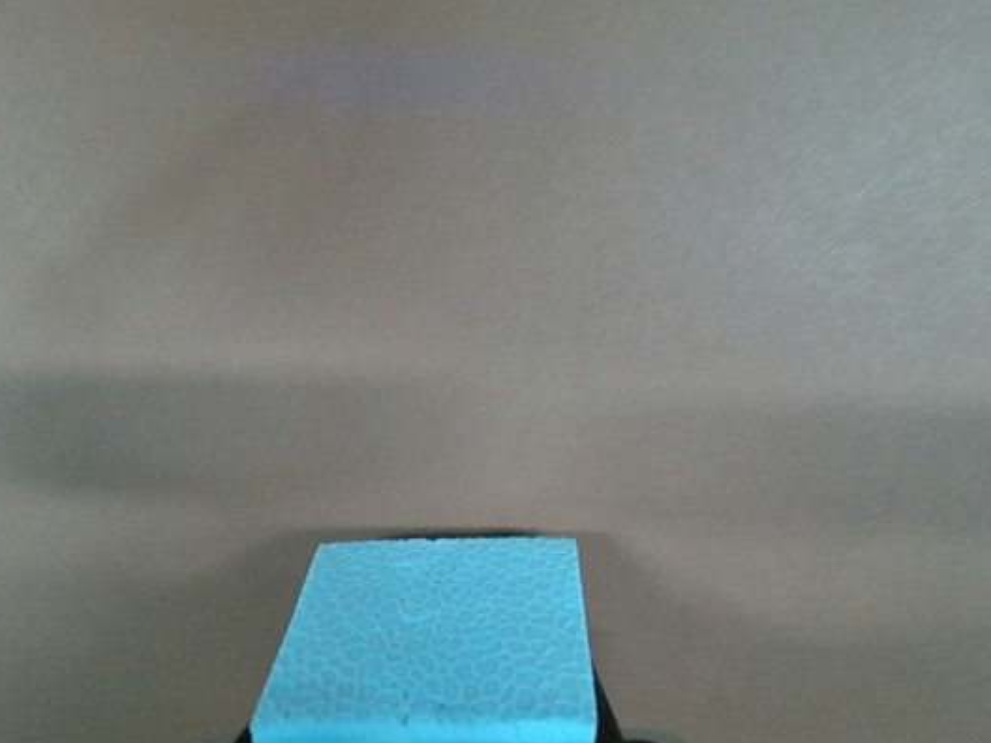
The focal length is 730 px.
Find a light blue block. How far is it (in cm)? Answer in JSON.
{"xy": [425, 719], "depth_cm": 11.6}
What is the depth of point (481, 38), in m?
0.17
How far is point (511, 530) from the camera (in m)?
0.19
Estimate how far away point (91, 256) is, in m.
0.18
